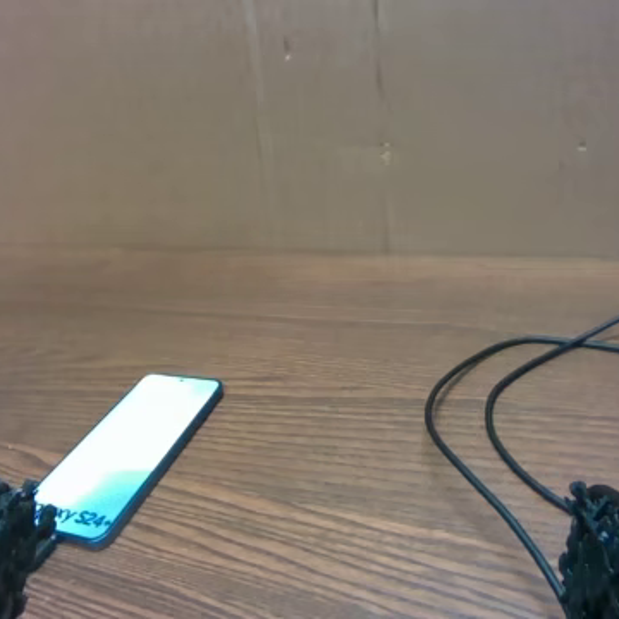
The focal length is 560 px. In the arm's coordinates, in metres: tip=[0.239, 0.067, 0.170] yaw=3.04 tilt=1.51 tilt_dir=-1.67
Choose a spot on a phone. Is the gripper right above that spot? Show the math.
Phone: pixel (98, 484)
Where the gripper would land: below the picture
Offset right in the picture ≈ -0.155 m
Offset up in the picture ≈ 0.193 m
Picture right, in the arm's axes = (cos(yaw), sin(yaw)) = (cos(3.04), sin(3.04)) = (-0.995, 0.101)
Picture up, in the arm's axes = (-sin(yaw), cos(yaw)) = (-0.101, -0.995)
Move = offset right × picture right + offset up × picture up = -0.155 × (-0.995, 0.101) + 0.193 × (-0.101, -0.995) = (0.135, -0.208) m
Goal = tip + move = (0.239, 0.067) + (0.135, -0.208) = (0.374, -0.141) m
Length of the move = √(0.135² + (-0.208)²) = 0.248 m
Lined up (within 0.02 m)? 0.248 ≥ 0.02, so no
